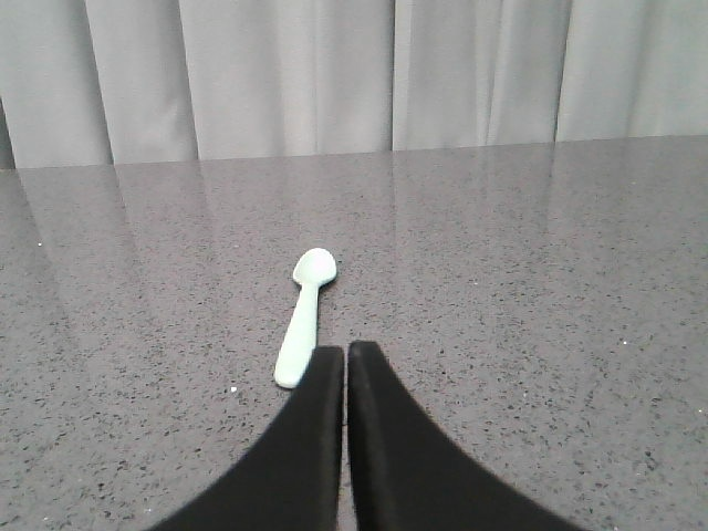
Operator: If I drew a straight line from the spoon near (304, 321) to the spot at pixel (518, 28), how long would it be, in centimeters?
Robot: 54.8 centimeters
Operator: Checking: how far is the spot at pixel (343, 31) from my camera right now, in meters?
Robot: 0.709 meters
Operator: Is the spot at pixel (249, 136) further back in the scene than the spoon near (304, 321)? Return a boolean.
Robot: True
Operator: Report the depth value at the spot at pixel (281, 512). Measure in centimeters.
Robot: 6.1 centimeters
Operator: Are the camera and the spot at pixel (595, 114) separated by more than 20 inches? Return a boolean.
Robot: True
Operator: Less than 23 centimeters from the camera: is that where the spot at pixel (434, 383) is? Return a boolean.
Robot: False
